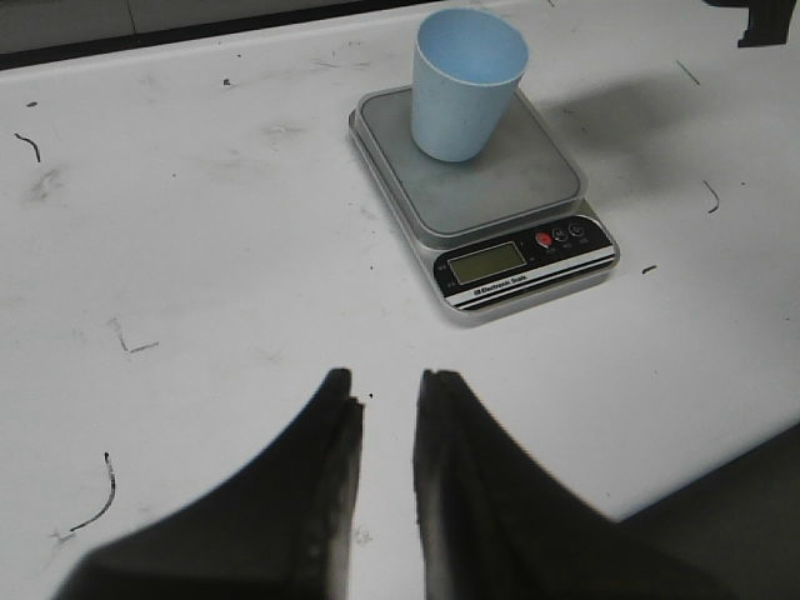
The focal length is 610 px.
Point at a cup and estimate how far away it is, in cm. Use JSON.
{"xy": [470, 55], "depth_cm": 43.6}
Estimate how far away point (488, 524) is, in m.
0.075
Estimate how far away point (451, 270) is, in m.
0.419
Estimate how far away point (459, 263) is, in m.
0.424
